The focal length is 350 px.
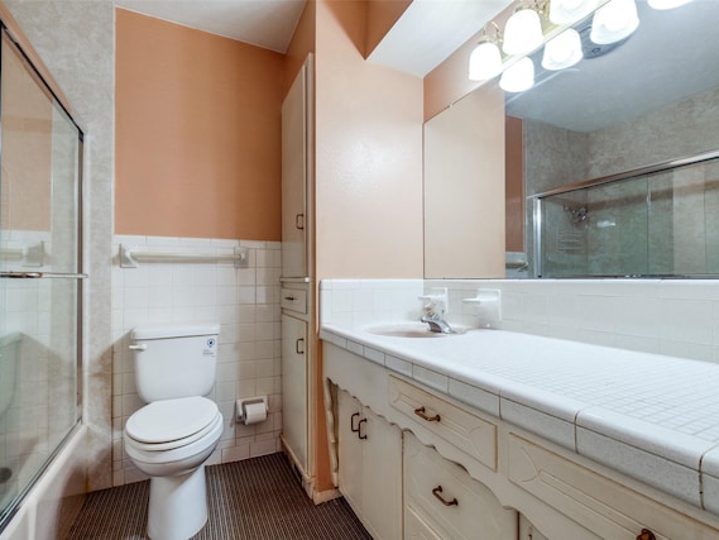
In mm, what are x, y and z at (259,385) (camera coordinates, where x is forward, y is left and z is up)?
(2041, 574, -662)

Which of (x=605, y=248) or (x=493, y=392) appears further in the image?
(x=605, y=248)

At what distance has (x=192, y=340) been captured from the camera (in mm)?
1748

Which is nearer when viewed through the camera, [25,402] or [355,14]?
[25,402]

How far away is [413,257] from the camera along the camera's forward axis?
183cm

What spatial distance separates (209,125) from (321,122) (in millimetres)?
783

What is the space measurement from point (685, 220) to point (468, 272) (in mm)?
791

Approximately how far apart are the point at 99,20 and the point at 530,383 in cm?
246

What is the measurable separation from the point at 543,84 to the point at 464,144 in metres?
0.41

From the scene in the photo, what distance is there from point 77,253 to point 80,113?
70 cm

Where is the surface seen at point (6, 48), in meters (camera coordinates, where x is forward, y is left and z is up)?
(1.20, 1.18, 0.74)

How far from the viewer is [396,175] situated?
5.87 feet

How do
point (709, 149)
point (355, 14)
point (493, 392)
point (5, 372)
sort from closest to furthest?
1. point (493, 392)
2. point (709, 149)
3. point (5, 372)
4. point (355, 14)

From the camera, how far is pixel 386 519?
3.81 ft

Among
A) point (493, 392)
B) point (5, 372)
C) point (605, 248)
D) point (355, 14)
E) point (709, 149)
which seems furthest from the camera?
point (355, 14)

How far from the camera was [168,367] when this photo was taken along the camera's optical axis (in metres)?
1.70

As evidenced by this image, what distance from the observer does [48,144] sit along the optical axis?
1569 mm

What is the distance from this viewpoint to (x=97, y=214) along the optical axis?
176 centimetres

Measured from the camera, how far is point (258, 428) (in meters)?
2.03

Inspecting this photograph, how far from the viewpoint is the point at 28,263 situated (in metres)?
1.45

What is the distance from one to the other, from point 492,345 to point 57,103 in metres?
1.99

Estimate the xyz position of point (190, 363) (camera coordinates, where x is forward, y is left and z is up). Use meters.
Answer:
(1.74, 0.83, -0.46)

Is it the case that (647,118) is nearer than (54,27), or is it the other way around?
(647,118)
